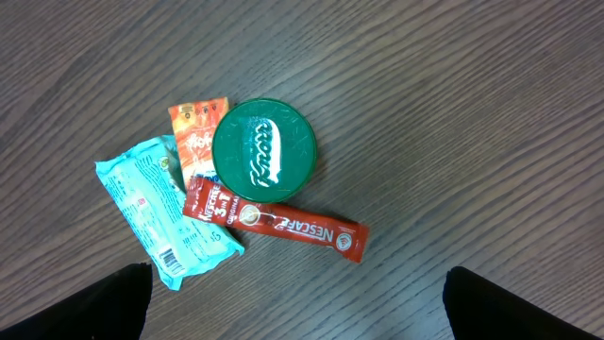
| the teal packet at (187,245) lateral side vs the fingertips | left |
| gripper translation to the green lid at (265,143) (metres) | left: 0.022 / up: 0.007 / forward: 0.108 |
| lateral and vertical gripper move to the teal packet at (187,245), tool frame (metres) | left: 0.096 / down: 0.096 |
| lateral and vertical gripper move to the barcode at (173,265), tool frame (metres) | left: 0.110 / down: 0.115 |
